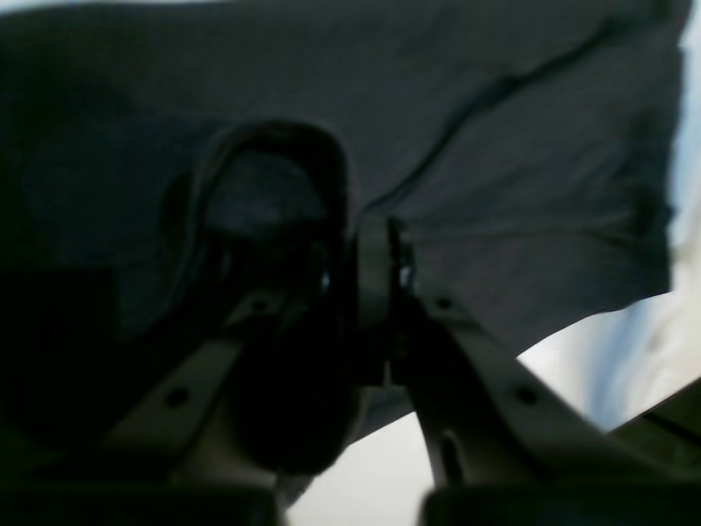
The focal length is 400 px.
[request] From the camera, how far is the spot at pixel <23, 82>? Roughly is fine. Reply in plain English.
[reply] The spot at pixel <23, 82> appears at a camera distance of 13 centimetres.
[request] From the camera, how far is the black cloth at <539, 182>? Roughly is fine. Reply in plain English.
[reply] The black cloth at <539, 182> appears at a camera distance of 24 centimetres.
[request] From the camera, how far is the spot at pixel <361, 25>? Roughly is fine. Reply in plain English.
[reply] The spot at pixel <361, 25> appears at a camera distance of 18 centimetres.
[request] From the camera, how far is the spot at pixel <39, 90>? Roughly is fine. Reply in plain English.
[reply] The spot at pixel <39, 90> appears at a camera distance of 13 centimetres.
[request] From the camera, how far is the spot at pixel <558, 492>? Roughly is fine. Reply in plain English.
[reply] The spot at pixel <558, 492> appears at a camera distance of 4 centimetres.
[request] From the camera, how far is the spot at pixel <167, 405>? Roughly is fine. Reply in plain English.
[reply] The spot at pixel <167, 405> appears at a camera distance of 6 centimetres.
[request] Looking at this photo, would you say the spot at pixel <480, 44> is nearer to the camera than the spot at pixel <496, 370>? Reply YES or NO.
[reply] NO.
